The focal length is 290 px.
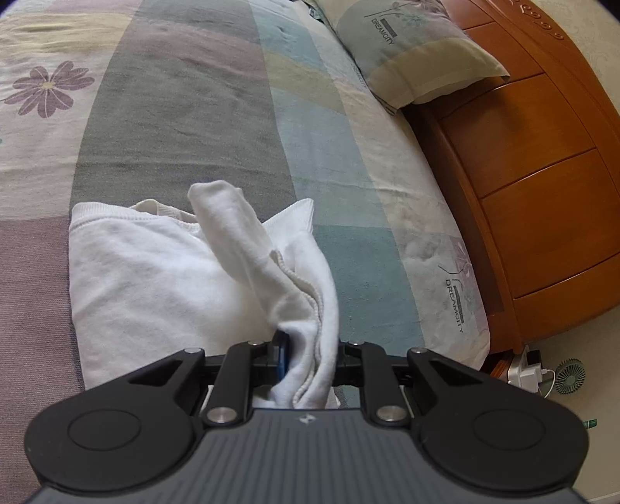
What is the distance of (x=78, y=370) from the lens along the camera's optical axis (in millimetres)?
146

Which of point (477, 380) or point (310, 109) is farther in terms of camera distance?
point (310, 109)

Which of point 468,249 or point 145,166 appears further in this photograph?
point 468,249

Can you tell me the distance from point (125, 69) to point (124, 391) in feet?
1.171

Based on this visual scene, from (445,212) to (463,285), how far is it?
18.4cm

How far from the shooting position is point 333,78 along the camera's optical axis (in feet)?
1.710

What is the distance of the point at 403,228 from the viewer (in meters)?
0.459

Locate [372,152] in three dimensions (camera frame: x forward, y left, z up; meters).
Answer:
(0.498, -0.121, 0.201)

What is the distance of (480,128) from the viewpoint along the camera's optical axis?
1.958 ft

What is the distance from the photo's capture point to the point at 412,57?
53.3cm

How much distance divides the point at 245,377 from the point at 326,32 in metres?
0.934

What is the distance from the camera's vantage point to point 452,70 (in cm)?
51.5

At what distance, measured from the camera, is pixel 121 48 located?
23.6cm

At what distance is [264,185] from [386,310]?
216 mm

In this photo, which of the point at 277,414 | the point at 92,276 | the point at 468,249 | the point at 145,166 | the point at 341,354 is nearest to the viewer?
the point at 277,414

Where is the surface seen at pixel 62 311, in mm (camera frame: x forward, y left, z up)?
(151, 177, -36)

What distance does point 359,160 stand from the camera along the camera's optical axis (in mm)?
457

